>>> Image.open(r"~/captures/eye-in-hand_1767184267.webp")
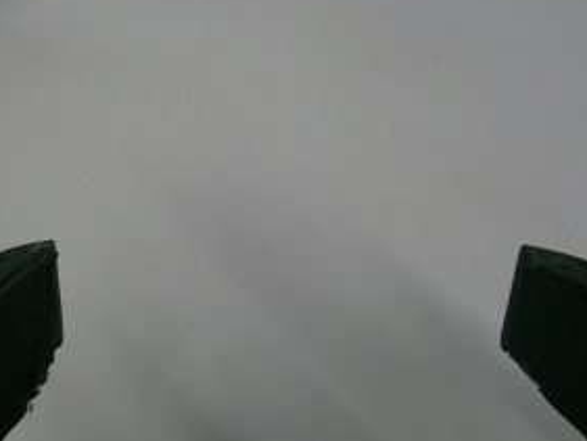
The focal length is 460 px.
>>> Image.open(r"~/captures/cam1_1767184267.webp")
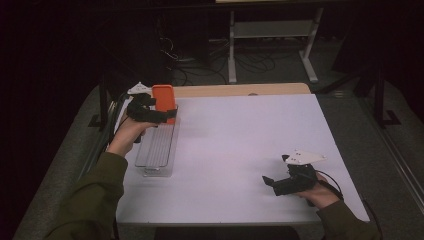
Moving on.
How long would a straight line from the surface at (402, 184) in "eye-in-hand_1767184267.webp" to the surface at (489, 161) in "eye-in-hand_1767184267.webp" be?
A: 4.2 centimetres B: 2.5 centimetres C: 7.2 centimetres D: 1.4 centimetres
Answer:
A
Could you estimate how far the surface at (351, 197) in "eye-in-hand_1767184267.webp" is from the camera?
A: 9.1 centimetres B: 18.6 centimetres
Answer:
B
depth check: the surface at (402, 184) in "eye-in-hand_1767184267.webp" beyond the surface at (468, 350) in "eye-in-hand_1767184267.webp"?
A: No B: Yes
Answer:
B
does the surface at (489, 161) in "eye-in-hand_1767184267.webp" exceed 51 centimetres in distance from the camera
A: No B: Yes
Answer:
A
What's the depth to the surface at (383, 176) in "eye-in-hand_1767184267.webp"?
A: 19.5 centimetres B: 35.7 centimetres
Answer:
A
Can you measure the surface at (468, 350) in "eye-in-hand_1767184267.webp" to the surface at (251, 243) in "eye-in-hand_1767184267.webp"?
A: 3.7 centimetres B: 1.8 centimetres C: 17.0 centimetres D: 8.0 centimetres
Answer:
D
